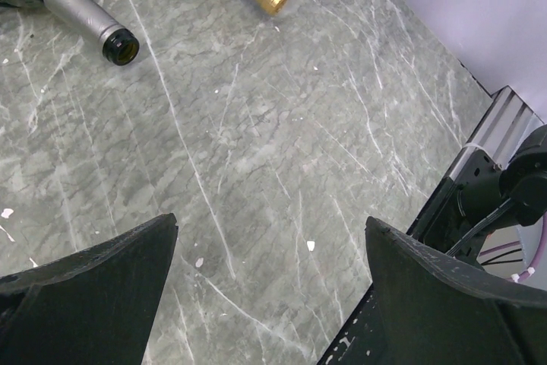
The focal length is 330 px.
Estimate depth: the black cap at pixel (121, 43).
25 cm

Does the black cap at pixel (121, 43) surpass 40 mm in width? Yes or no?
no

